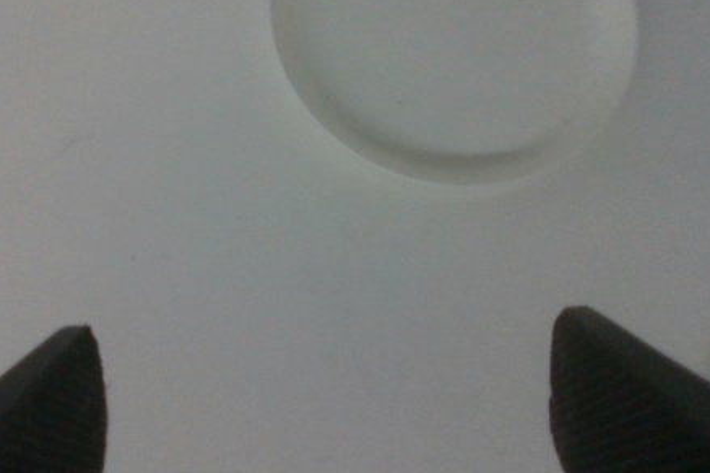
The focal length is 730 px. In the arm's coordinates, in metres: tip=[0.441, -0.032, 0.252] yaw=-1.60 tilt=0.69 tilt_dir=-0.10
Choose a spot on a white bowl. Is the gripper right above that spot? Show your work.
White bowl: pixel (455, 33)
Where the gripper would land: (305, 395)
Offset right in the picture ≈ 0.084 m
Offset up in the picture ≈ 0.174 m
Picture right, in the arm's axes = (cos(yaw), sin(yaw)) = (cos(-1.60), sin(-1.60)) = (-0.029, -1.000)
Picture up, in the arm's axes = (-sin(yaw), cos(yaw)) = (1.000, -0.029)
Move = offset right × picture right + offset up × picture up = 0.084 × (-0.029, -1.000) + 0.174 × (1.000, -0.029) = (0.172, -0.089) m
New position = tip + move = (0.441, -0.032) + (0.172, -0.089) = (0.613, -0.121) m
Length of the move = √(0.172² + (-0.089)²) = 0.194 m
Lined up (within 0.02 m)? 0.194 ≥ 0.02, so no
